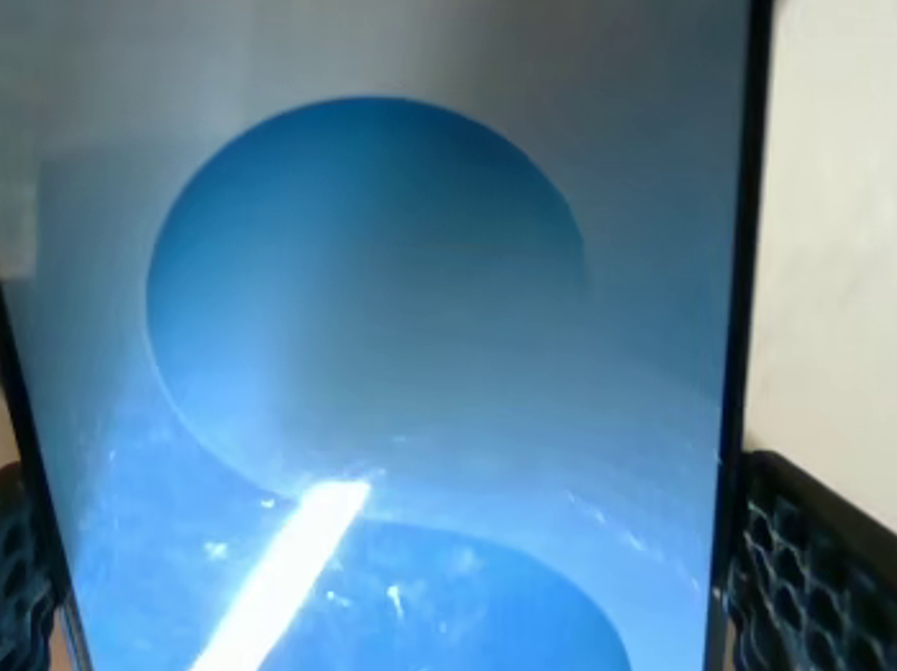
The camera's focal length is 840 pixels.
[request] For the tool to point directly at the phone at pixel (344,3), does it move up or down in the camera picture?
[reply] Nudge it up.
